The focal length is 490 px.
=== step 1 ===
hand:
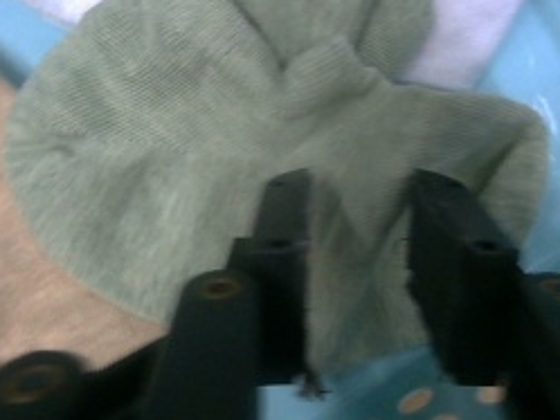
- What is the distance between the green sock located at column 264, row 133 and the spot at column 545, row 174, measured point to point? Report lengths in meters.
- 0.06 metres.
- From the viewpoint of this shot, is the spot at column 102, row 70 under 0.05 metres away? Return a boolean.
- False
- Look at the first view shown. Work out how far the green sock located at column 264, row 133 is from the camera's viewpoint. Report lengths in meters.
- 0.11 metres.
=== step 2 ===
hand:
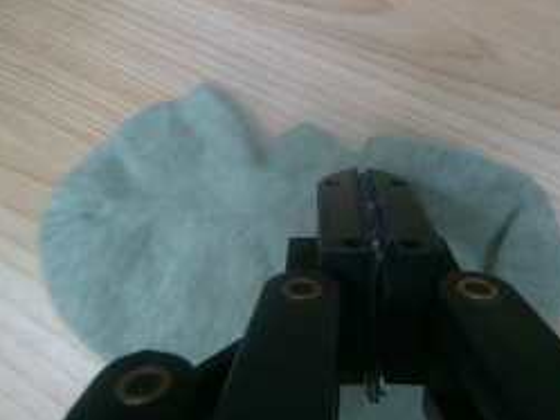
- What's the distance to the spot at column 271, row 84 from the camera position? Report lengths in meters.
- 0.15 metres.
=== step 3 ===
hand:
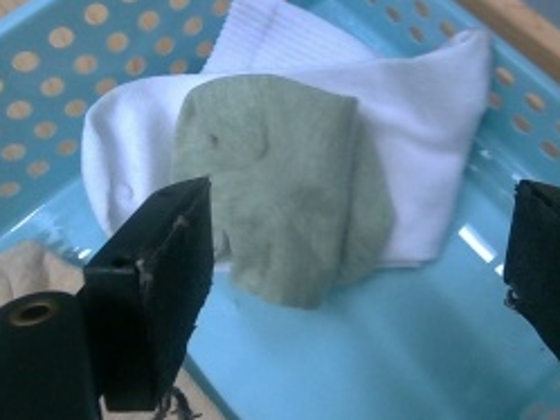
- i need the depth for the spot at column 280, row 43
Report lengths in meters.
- 0.21 metres.
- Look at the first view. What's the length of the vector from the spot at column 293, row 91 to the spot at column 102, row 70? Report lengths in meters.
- 0.04 metres.
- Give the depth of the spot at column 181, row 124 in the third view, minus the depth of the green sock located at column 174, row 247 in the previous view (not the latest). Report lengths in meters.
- 0.07 metres.
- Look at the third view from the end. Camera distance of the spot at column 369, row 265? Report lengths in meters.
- 0.10 metres.
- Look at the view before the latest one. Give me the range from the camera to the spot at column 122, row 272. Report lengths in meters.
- 0.13 metres.
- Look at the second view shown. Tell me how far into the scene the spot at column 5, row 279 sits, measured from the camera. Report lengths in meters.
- 0.15 metres.
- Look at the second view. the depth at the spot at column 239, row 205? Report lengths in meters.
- 0.14 metres.
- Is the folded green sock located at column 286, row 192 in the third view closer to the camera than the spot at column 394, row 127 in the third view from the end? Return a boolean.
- False
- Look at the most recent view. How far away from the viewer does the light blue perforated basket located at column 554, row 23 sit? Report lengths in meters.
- 0.15 metres.
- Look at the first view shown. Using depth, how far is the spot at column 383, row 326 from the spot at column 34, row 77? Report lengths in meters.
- 0.10 metres.
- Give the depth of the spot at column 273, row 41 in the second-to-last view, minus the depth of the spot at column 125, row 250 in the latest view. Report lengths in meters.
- 0.08 metres.
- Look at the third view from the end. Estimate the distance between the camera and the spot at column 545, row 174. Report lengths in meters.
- 0.10 metres.
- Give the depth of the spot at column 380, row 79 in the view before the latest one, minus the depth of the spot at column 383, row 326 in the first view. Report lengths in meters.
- 0.04 metres.
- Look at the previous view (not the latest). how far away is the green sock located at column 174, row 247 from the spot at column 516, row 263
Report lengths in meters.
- 0.09 metres.
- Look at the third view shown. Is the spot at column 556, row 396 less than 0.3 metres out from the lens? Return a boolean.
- True
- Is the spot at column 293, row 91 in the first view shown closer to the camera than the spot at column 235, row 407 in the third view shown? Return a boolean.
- True
